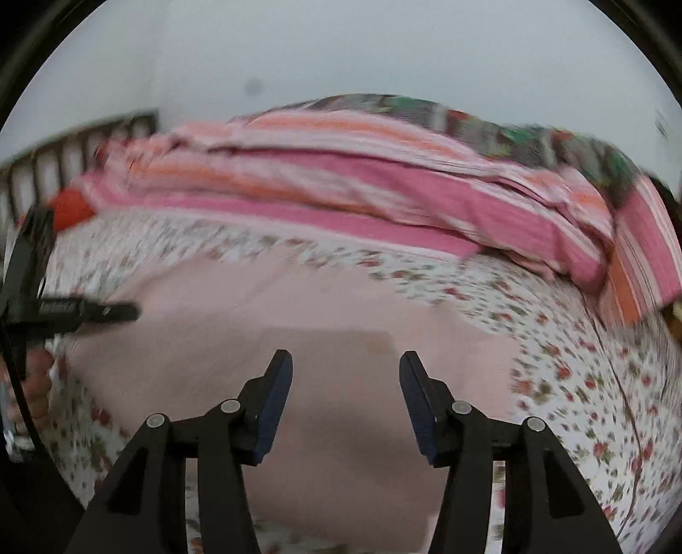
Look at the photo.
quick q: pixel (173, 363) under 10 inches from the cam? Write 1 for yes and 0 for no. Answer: 1
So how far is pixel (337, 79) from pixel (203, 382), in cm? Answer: 77.1 centimeters.
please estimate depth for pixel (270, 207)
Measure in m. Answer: 0.497 meters.
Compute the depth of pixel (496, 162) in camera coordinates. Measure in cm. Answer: 41.8 centimeters.
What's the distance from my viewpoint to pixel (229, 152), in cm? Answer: 48.1 centimeters.
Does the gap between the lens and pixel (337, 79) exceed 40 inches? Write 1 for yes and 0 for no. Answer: 0
